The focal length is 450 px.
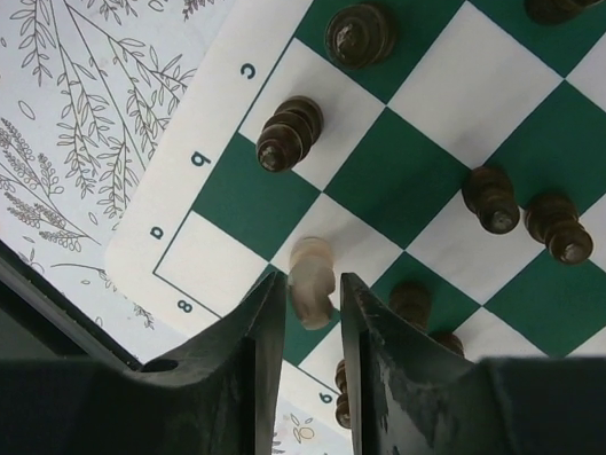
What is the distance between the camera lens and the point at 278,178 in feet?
0.529

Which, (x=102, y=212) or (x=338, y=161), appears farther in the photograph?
(x=102, y=212)

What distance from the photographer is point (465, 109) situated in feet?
0.456

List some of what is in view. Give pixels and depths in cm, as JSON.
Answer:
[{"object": "flowered tablecloth", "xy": [70, 95], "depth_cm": 16.5}, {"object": "board", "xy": [402, 170], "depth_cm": 15.1}]

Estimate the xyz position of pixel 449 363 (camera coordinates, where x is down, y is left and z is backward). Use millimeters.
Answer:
(23, -24, -74)

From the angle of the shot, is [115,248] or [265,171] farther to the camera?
[115,248]

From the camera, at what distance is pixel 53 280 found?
0.204 meters

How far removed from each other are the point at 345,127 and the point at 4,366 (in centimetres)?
12.8

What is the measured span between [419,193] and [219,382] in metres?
0.109

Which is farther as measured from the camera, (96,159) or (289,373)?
(289,373)

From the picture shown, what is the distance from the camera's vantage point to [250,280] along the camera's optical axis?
0.597 ft

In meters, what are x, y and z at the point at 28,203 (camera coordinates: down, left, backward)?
(-0.010, 0.115, -0.189)

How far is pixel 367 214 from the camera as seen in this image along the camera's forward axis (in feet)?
0.526

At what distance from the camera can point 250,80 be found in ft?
0.489

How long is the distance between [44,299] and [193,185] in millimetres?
105

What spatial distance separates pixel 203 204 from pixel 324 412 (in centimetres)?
11.0

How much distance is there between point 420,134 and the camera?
0.145 meters

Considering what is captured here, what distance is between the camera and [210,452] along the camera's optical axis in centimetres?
5.8
